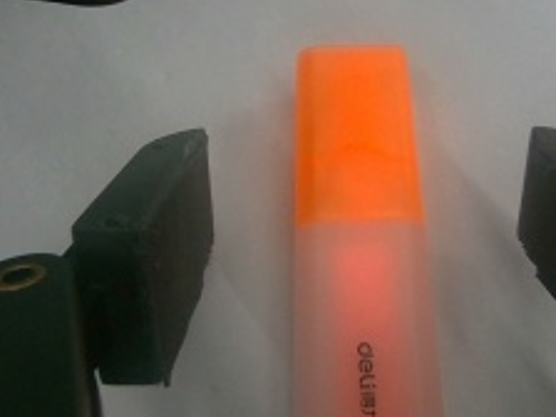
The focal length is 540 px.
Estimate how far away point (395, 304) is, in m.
0.092
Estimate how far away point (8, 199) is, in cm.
11.7
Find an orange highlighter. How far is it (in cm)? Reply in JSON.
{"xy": [358, 256], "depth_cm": 9.4}
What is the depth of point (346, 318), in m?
0.090
